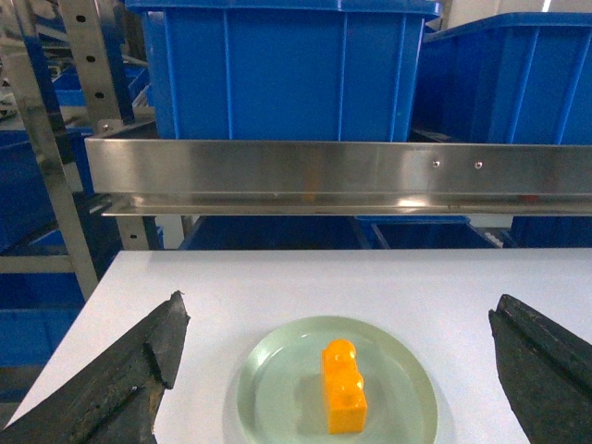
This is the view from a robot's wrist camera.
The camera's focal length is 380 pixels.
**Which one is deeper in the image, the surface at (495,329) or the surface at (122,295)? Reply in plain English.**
It would be the surface at (122,295).

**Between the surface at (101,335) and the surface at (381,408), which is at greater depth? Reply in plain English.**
The surface at (101,335) is the farther one.

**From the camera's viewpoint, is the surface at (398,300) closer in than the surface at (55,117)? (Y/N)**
Y

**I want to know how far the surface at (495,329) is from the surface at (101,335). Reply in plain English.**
They're about 442mm apart.

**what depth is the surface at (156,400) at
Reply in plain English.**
I'd estimate 87mm.

